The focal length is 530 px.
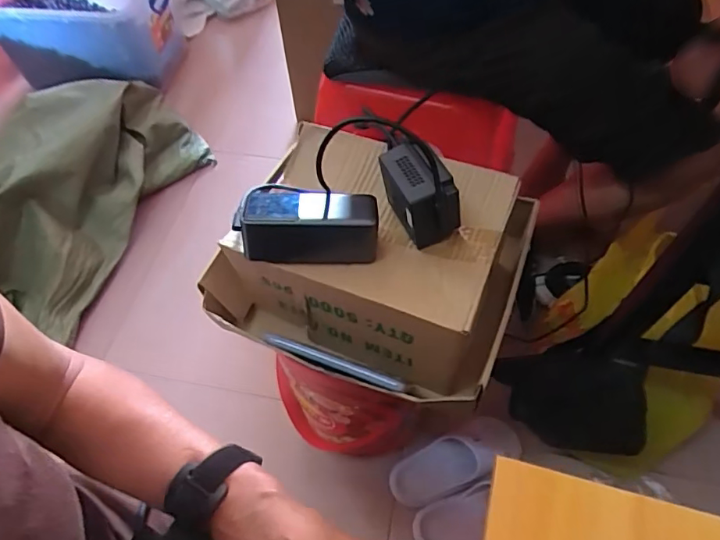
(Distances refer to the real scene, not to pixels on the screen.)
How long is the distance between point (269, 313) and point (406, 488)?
41.8cm

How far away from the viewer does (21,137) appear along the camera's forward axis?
1079mm

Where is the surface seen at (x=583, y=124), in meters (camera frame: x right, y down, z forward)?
(0.287, -0.187, 0.675)

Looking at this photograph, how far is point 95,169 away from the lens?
3.515ft

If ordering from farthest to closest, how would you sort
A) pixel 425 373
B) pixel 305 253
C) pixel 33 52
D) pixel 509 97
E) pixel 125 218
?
pixel 33 52 → pixel 125 218 → pixel 509 97 → pixel 425 373 → pixel 305 253

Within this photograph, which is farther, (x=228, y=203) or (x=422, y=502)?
(x=228, y=203)

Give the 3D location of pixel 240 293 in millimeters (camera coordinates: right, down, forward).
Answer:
(-142, 28, 623)

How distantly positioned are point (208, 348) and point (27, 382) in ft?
3.543

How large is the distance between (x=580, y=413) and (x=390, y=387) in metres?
0.341

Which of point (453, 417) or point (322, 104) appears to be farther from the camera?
point (322, 104)

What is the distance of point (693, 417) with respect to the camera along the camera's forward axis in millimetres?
806

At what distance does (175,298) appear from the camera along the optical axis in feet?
4.356

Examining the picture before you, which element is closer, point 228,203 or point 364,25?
point 364,25

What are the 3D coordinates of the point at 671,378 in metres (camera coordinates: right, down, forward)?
(0.435, 0.151, 0.737)

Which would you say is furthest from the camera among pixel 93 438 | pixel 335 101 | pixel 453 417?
pixel 335 101

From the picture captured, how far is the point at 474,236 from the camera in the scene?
20.67 inches

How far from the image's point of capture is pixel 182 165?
1148mm

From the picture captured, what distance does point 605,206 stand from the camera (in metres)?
0.768

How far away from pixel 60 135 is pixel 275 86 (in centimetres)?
49.9

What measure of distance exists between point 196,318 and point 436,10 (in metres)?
1.012

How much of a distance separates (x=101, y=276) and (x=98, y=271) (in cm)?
1.2

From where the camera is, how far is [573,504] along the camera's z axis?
1.259 feet

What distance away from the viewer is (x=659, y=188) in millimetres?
678
